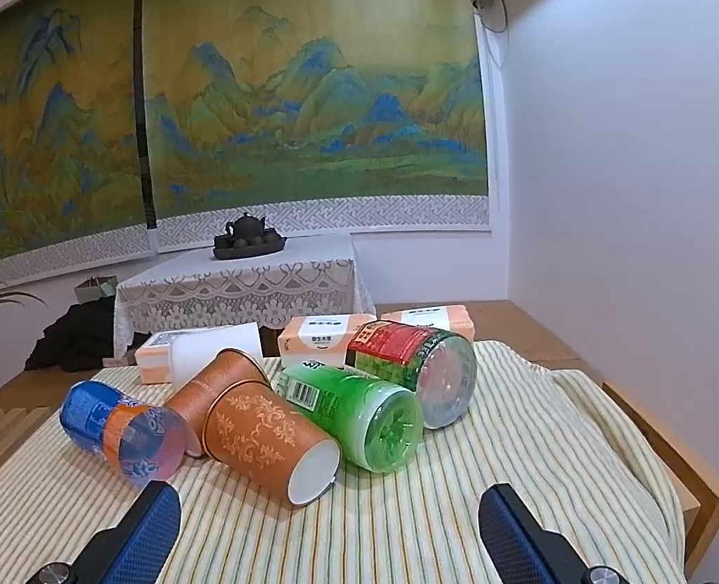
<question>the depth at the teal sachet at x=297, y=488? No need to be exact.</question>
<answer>Not in this picture.</answer>
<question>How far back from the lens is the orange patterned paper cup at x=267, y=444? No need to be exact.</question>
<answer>10 inches.</answer>
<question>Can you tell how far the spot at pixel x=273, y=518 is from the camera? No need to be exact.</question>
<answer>10 inches.</answer>
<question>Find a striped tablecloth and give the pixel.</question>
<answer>x=396, y=570</answer>
